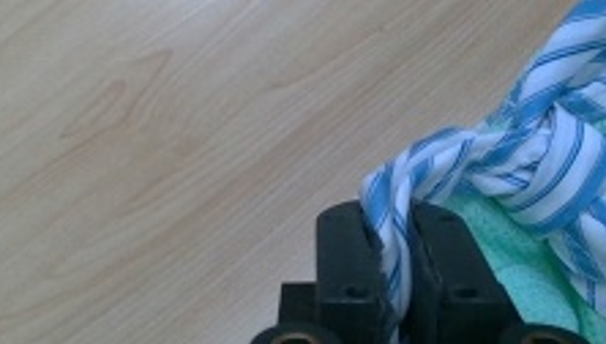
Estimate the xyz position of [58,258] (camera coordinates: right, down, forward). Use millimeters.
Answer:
(-92, 33, 224)

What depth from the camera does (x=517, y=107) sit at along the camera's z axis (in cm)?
10.1

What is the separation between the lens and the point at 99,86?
26.5 centimetres

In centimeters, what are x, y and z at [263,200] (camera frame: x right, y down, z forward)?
(-1.5, 1.1, 23.1)

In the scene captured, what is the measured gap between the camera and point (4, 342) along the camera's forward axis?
0.208m

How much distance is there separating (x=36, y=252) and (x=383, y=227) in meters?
0.175

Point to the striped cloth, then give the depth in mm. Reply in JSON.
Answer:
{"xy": [588, 184], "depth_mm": 99}

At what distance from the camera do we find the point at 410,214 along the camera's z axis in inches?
3.63

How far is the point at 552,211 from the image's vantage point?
0.329 ft

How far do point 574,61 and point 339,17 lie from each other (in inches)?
7.29

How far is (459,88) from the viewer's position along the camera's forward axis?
254 millimetres

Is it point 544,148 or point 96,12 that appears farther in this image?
point 96,12

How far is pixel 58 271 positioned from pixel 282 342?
17.5 cm

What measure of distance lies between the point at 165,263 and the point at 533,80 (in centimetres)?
15.7

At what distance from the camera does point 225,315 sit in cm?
20.8

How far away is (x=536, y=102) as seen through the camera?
0.101 metres

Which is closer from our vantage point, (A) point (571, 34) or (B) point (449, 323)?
(B) point (449, 323)

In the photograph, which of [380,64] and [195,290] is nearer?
[195,290]
